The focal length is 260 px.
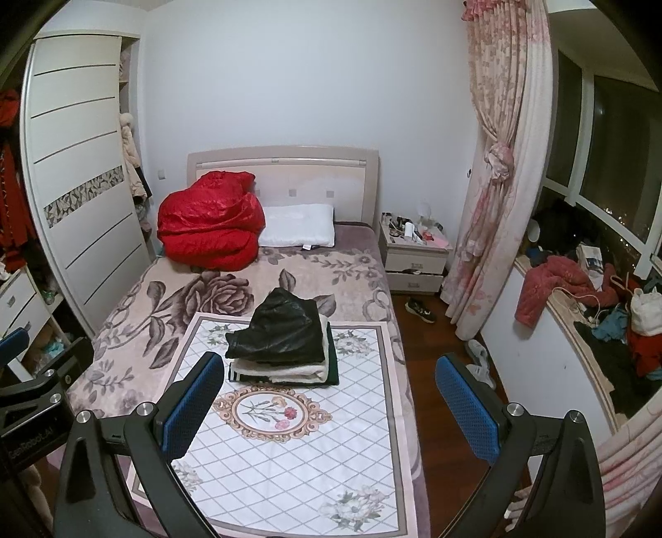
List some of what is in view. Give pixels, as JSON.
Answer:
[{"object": "window ledge", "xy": [567, 312]}]

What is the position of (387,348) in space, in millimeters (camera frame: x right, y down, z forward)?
(283, 287, 1097)

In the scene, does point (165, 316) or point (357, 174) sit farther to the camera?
point (357, 174)

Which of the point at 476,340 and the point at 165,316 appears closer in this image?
the point at 165,316

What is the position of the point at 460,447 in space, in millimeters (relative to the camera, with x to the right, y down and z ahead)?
(807, 965, 1139)

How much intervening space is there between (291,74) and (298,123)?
1.370 feet

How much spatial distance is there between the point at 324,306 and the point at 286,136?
52.89 inches

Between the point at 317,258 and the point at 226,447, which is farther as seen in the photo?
the point at 317,258

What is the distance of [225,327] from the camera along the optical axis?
1.08 m

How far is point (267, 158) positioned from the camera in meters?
1.82

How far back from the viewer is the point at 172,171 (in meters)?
1.89

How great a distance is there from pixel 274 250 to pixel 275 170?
2.156ft

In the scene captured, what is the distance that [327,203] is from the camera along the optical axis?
6.624ft

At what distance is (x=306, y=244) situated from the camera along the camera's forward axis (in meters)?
1.83

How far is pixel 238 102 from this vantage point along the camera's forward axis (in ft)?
5.16

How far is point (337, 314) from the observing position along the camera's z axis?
1327 mm

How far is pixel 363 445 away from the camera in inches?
29.84

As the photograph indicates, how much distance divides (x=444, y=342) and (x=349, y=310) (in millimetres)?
941
